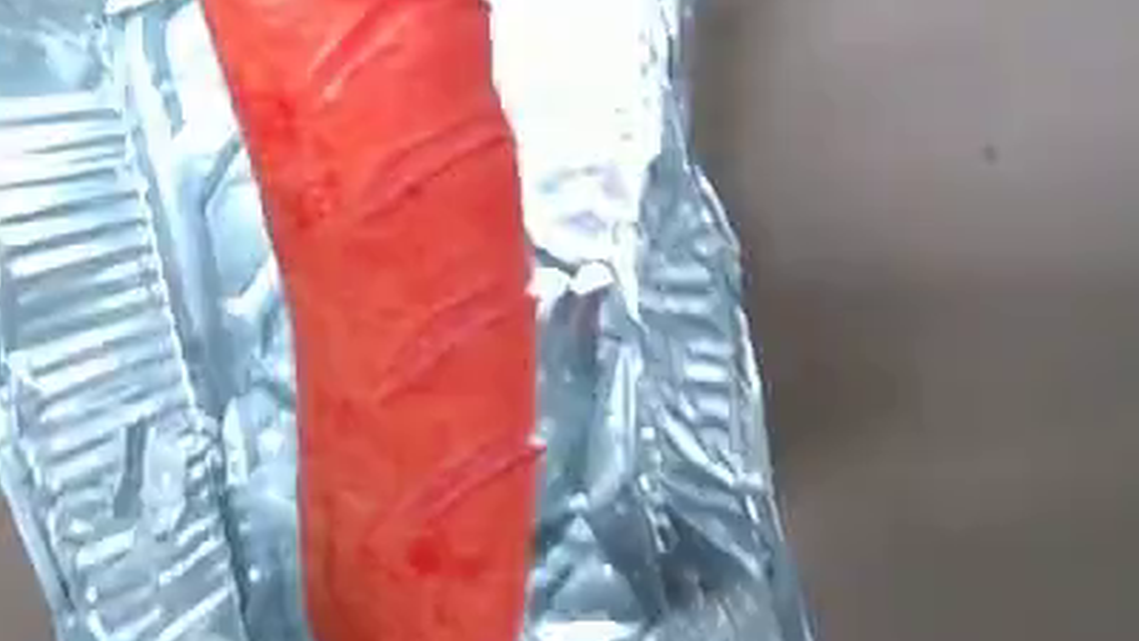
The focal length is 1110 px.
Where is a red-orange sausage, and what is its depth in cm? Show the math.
Pixel: (374, 269)
Endpoints: (281, 273), (522, 230)
Size in the image = √((522 − 281)² + (273 − 230)²) = 245 px
Real size ≈ 2.4 cm
Depth = focal length × real size / size in the image = 1110 × 2.4 / 245 = 10.9 cm
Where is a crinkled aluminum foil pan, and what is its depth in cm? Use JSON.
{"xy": [52, 323], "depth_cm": 22.3}
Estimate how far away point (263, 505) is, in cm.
25.4
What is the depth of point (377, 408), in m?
0.109
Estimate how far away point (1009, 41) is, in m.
0.213
